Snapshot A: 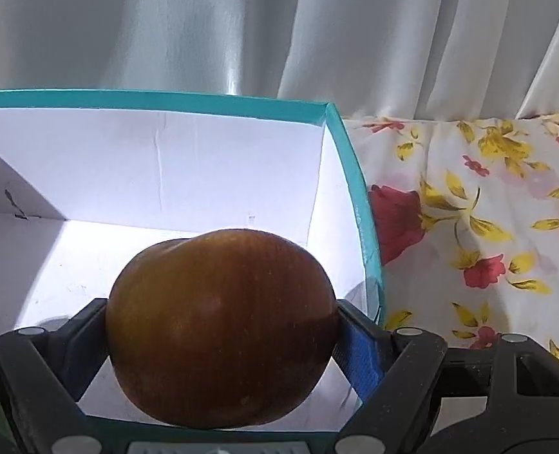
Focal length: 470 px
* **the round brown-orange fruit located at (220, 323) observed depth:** 11 cm
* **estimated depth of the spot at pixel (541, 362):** 8 cm
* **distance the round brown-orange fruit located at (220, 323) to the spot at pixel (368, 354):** 3 cm
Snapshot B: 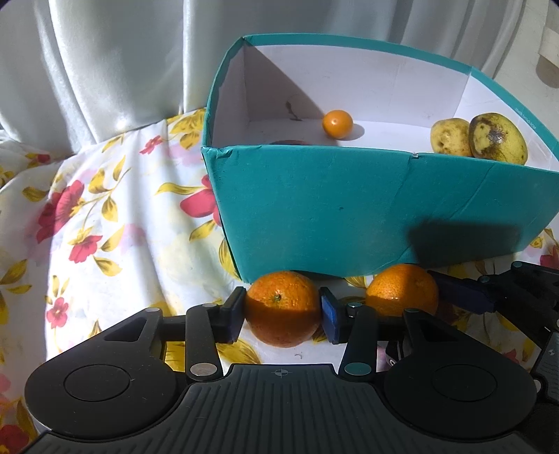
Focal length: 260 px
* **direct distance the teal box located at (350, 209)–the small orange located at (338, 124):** 17 cm
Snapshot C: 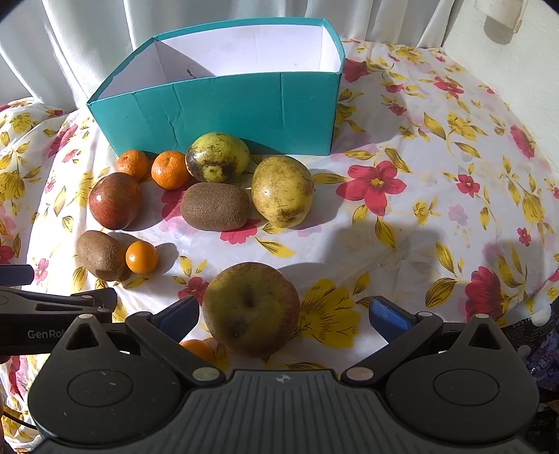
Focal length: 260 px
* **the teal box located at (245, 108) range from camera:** 23 cm
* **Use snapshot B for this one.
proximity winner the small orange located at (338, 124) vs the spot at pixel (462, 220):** the spot at pixel (462, 220)
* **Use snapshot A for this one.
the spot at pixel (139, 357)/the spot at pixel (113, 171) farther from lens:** the spot at pixel (113, 171)
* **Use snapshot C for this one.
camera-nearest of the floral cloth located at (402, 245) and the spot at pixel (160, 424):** the spot at pixel (160, 424)
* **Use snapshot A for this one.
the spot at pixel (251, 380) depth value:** 11 cm
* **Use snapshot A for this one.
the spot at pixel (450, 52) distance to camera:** 44 cm
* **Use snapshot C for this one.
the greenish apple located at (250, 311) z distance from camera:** 16 cm
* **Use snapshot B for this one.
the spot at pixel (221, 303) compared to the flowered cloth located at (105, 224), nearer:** the spot at pixel (221, 303)
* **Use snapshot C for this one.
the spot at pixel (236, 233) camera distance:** 25 cm
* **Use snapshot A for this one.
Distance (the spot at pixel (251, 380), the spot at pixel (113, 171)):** 24 cm
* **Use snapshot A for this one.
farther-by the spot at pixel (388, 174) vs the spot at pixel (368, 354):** 30 cm
